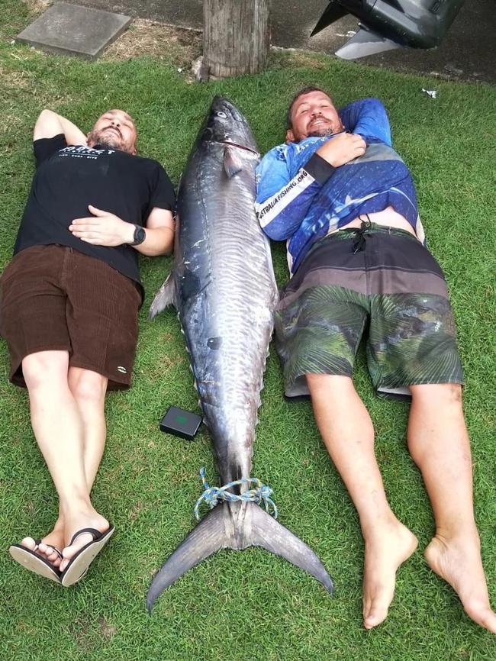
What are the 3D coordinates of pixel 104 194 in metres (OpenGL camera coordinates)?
(-0.80, 0.77, -2.86)

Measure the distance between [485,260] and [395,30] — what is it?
148 centimetres

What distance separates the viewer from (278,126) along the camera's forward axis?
402 cm

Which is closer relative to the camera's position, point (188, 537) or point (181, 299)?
point (188, 537)

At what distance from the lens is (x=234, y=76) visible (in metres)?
4.48

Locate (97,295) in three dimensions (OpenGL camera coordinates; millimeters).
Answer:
(-760, 175, -2566)

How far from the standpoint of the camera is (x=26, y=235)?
2.72 meters

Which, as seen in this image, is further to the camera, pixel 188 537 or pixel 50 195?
pixel 50 195

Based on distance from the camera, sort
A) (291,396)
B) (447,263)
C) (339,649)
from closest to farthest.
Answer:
(339,649) < (291,396) < (447,263)

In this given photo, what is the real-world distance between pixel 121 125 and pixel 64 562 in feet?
8.85

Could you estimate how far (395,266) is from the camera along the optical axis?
2490mm

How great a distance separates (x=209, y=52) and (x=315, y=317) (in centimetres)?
312

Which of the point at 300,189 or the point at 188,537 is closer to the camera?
the point at 188,537

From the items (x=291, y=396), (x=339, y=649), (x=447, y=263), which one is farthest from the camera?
(x=447, y=263)

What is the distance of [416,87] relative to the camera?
4.42 m

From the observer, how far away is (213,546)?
2064 mm

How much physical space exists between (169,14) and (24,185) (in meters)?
3.07

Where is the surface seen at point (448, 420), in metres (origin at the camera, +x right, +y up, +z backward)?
(0.87, -0.39, -2.21)

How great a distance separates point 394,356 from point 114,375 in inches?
53.1

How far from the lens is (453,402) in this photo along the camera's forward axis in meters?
2.25

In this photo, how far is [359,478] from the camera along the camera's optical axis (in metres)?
2.12

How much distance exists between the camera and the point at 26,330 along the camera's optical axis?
2.39 m

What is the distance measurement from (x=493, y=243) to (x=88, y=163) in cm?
252
